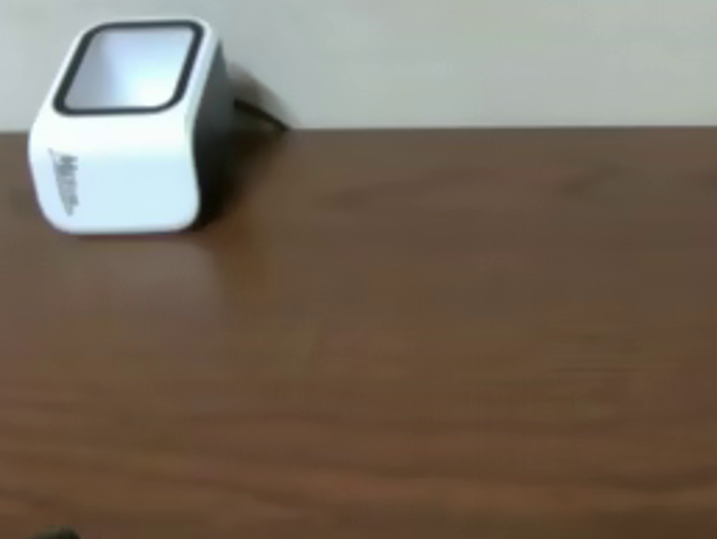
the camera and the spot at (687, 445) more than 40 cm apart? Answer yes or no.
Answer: no
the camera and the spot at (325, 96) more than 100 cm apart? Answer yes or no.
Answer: no
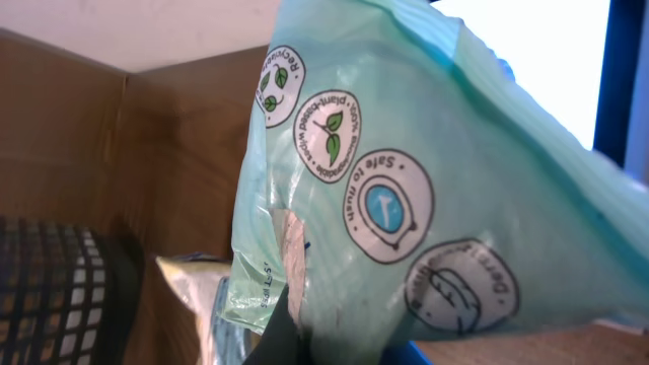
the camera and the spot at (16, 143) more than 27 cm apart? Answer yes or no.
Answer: yes
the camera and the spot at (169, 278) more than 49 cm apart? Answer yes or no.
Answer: no
